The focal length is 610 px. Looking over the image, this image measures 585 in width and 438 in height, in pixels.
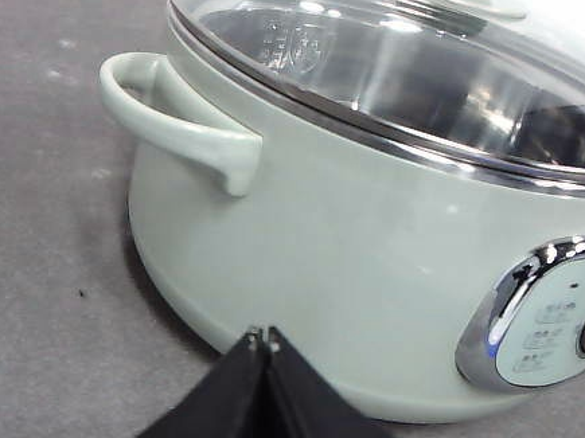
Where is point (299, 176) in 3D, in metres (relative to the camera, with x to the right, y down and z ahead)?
(0.002, -0.015, 0.218)

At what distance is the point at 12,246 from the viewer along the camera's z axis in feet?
1.03

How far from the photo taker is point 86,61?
0.53 m

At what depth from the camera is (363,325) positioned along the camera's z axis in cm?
23.4

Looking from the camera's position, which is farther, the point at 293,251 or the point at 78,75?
the point at 78,75

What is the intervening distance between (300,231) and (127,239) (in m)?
0.15

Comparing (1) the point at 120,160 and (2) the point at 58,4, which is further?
(2) the point at 58,4

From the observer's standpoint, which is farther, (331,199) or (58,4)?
(58,4)

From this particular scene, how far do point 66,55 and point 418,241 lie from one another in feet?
1.38

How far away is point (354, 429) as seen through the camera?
0.09 metres

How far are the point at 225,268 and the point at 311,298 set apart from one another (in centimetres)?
3.9

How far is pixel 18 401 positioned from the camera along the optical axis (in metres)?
0.24

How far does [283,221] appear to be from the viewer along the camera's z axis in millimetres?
227

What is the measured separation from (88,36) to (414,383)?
1.544ft

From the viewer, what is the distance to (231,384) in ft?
0.33

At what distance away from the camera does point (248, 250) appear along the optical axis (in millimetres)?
239

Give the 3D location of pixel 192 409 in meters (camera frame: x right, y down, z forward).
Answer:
(-0.015, 0.029, 0.093)
